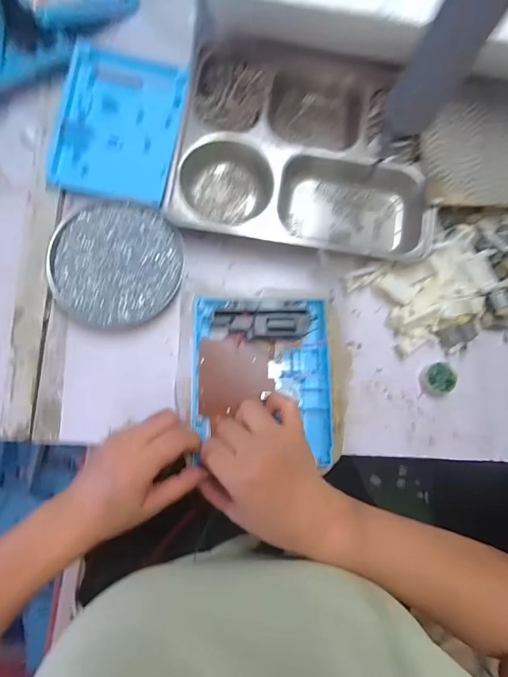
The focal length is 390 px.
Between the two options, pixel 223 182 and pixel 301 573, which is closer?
pixel 301 573

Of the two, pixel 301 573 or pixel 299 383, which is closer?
pixel 301 573

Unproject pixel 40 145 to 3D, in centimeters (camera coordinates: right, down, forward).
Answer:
(-23.8, -21.6, 43.5)

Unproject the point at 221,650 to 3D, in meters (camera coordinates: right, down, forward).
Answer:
(-0.019, 0.183, 0.230)

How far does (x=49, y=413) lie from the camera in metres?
0.40

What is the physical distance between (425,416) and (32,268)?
1.483 ft

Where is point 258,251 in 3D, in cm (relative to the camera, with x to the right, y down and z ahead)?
(0.5, -9.8, 44.1)

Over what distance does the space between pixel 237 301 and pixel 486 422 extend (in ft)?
0.99

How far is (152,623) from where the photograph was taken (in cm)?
24.8

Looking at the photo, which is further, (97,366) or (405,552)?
(97,366)

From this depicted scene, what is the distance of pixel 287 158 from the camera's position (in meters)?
0.42

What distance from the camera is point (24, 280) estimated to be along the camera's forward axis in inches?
16.30

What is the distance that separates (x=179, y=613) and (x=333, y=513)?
0.422ft

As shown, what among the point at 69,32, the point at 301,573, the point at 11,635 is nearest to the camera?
the point at 301,573

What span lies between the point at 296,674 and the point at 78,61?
574 mm

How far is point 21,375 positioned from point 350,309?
0.36m

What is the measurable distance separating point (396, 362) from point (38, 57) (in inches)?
19.83

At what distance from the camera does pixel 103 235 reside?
0.41 m

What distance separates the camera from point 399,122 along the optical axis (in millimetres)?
260

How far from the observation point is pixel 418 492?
3.569ft

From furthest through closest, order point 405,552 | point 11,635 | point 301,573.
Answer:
point 11,635, point 405,552, point 301,573

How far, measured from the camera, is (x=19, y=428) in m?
0.39

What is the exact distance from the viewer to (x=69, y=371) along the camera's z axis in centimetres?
41.1
